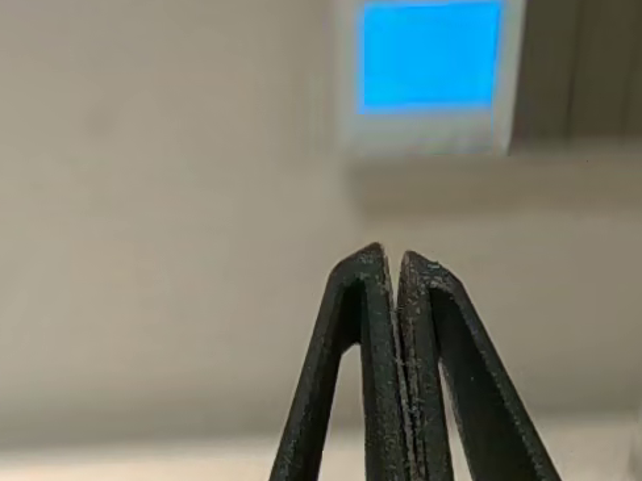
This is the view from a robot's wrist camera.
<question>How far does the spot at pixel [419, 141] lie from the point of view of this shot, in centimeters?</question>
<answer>41.6 centimeters</answer>
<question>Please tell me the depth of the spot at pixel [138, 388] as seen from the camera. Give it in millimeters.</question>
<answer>492 millimeters</answer>
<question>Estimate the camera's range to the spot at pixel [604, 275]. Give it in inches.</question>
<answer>18.8 inches</answer>
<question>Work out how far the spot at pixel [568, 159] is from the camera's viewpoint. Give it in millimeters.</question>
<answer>446 millimeters</answer>
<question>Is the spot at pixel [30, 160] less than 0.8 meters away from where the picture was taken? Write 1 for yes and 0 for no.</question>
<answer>1</answer>
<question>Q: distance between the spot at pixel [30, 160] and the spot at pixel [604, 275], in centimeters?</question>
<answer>31.2 centimeters</answer>
